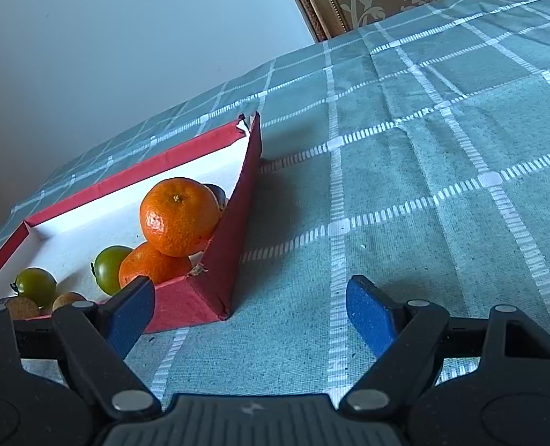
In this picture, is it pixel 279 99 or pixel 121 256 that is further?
pixel 279 99

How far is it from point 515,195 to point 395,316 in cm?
12.2

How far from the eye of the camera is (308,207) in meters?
0.250

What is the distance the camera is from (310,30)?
775mm

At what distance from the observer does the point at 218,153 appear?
0.349m

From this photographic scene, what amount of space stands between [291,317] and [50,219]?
35.8 cm

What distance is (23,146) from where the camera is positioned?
35.20 inches

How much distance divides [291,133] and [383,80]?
10.8 cm

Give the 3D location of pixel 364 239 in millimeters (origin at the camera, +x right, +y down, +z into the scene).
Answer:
(46, 9, 203)

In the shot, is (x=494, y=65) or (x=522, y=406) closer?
(x=522, y=406)

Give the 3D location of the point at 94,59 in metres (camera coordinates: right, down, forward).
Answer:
(-0.421, -0.380, 0.816)

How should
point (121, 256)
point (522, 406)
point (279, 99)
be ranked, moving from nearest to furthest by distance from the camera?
1. point (522, 406)
2. point (121, 256)
3. point (279, 99)

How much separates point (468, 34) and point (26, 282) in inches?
19.29

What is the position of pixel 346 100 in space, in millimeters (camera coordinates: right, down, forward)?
(68, -113, 360)

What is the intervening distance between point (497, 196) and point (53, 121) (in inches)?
39.08

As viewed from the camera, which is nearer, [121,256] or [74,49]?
[121,256]

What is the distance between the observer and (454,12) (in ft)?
1.460

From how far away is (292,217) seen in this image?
24.9cm

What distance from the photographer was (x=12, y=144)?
88.6 cm

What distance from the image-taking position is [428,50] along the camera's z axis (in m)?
0.374

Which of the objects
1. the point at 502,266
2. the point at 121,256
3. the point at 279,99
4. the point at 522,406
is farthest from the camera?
the point at 279,99

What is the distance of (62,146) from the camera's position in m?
0.911

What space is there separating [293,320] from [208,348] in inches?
1.78
